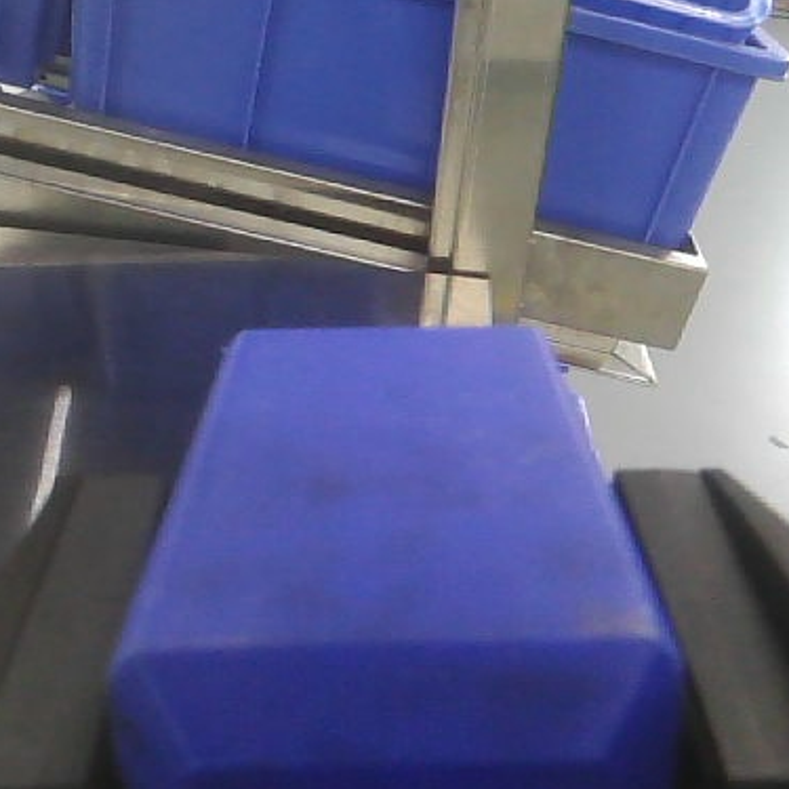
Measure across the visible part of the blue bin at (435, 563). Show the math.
Actual size ≈ 4.1 cm
Endpoints: (148, 563), (644, 563)
Apparent size = 644 - 148 = 496 px
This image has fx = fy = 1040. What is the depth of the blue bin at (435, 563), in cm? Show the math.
Distance = focal length · actual size / apparent size = 1040 · 4.1 / 496 = 8.6 cm
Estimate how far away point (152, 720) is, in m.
0.07
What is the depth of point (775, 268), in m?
2.39
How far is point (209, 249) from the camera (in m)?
0.69
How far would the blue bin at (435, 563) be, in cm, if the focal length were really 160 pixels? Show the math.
Distance = focal length · actual size / apparent size = 160 · 4.1 / 496 = 1.3 cm
